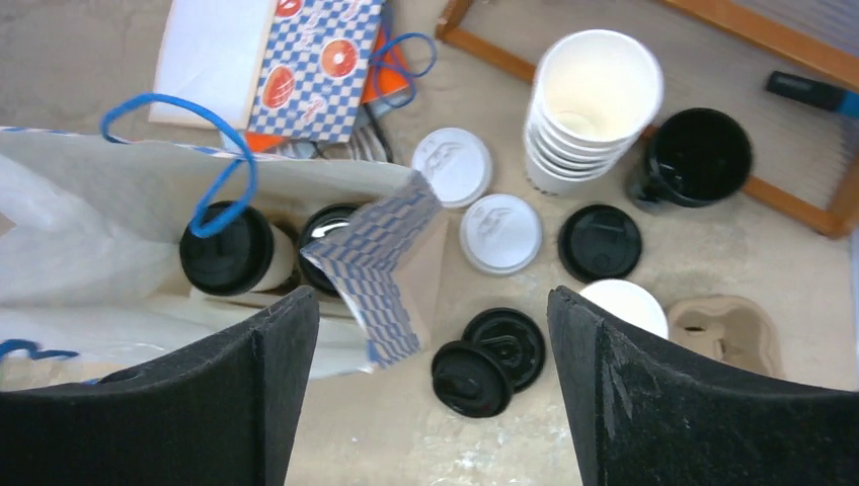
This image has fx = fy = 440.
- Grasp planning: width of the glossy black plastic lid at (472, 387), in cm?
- 8.4 centimeters
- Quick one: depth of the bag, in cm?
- 32.8 centimeters
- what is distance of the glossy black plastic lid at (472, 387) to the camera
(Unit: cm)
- 43.3 centimeters
